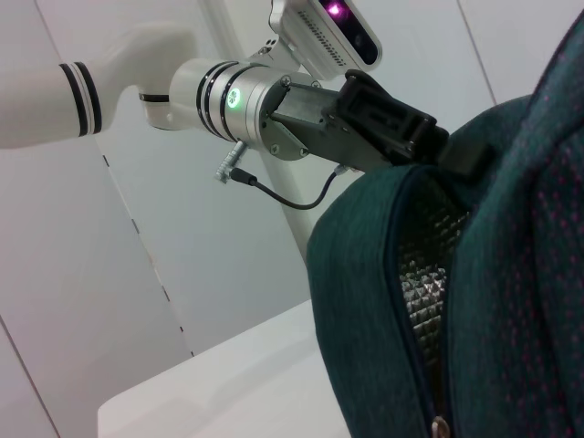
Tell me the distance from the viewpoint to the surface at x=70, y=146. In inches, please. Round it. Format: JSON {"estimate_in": 50}
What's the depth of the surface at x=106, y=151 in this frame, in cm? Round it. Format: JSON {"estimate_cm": 129}
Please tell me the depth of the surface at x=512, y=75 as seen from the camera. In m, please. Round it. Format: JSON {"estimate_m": 0.63}
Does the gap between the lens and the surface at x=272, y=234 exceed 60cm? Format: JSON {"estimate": true}
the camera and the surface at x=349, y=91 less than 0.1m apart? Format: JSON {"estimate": false}
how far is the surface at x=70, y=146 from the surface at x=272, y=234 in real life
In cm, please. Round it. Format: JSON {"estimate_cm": 51}
